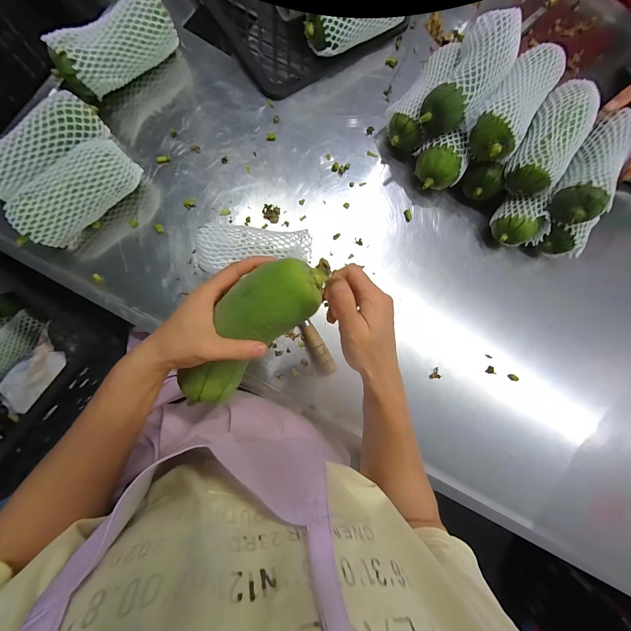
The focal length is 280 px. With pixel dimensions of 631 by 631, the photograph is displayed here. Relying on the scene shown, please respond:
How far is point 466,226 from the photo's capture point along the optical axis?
20.84 inches

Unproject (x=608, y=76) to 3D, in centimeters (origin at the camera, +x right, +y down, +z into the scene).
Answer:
(61.5, -50.0, 58.3)

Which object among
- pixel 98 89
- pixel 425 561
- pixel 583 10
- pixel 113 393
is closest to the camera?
pixel 425 561

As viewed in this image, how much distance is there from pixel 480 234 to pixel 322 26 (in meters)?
0.45

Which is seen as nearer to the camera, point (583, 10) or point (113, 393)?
point (113, 393)

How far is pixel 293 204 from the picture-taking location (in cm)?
49.7

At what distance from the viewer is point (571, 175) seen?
0.43 m

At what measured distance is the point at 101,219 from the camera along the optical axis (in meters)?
0.46

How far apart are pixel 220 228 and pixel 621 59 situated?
3.043ft

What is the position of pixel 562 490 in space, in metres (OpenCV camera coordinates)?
(0.946, 0.668, 1.064)

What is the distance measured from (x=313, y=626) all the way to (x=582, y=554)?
1468 mm

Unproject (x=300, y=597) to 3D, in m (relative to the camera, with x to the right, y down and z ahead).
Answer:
(-0.009, 0.160, 0.158)

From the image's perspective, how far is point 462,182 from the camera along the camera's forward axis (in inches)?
19.84

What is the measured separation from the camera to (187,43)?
1.639ft

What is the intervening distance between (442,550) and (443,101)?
561mm

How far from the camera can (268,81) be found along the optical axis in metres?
0.51

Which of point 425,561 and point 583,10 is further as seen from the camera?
point 583,10

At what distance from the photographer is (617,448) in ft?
2.95

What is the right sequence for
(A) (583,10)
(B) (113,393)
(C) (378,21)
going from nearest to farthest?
(B) (113,393) → (C) (378,21) → (A) (583,10)

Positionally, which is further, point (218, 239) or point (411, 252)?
point (411, 252)

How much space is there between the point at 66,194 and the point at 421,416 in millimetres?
648

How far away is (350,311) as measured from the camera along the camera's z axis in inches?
9.15

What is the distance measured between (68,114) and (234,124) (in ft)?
0.78
